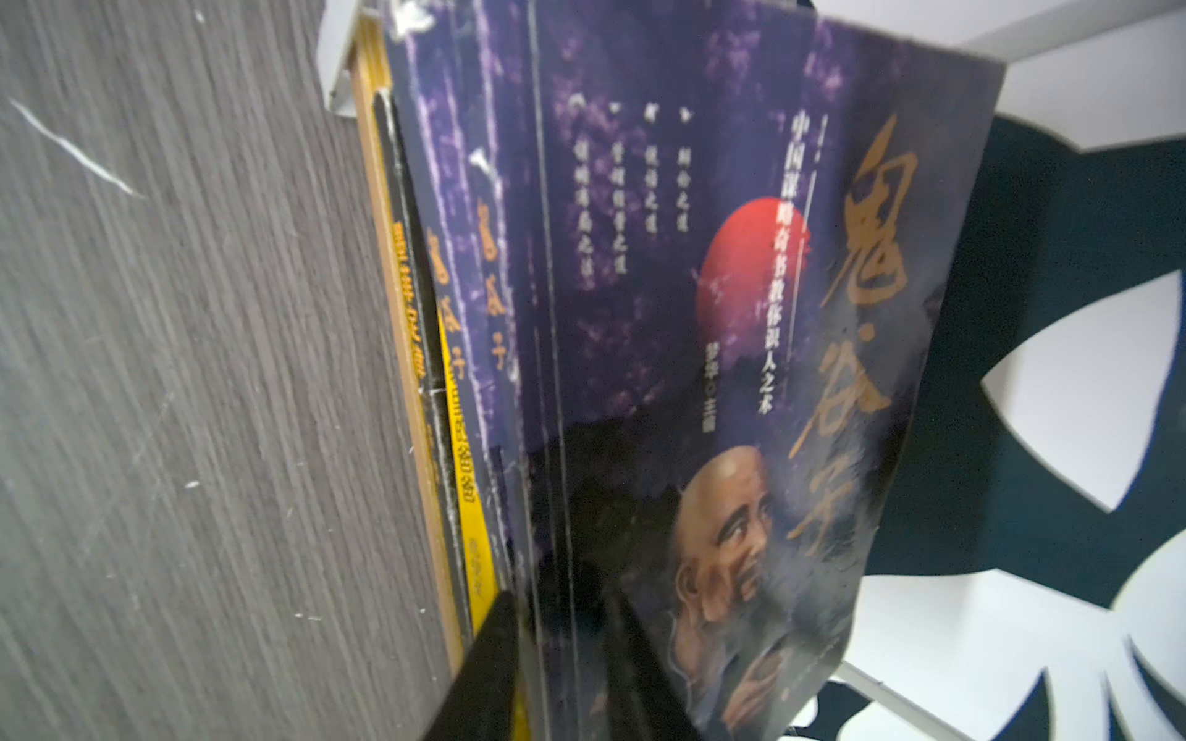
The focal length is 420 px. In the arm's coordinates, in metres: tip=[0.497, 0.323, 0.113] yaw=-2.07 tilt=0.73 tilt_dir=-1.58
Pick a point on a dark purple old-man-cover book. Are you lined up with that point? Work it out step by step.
Dark purple old-man-cover book: pixel (706, 322)
Spot straight below the gripper: (573, 610)
Error right in the image ≈ 0.018 m
Error up in the image ≈ 0.062 m
Image right, in the arm's axes = (cos(yaw), sin(yaw)) = (cos(-2.07), sin(-2.07)) = (-0.479, -0.878)
Image up, in the arm's axes = (-sin(yaw), cos(yaw)) = (0.878, -0.479)
Move = error right × image right + error up × image up = 0.018 × (-0.479, -0.878) + 0.062 × (0.878, -0.479) = (0.046, -0.046) m
New position = tip + move = (0.497, 0.323) + (0.046, -0.046) = (0.543, 0.277) m
Length of the move = √(0.046² + (-0.046)²) = 0.065 m
Lined up (within 0.02 m)? 0.065 ≥ 0.02, so no
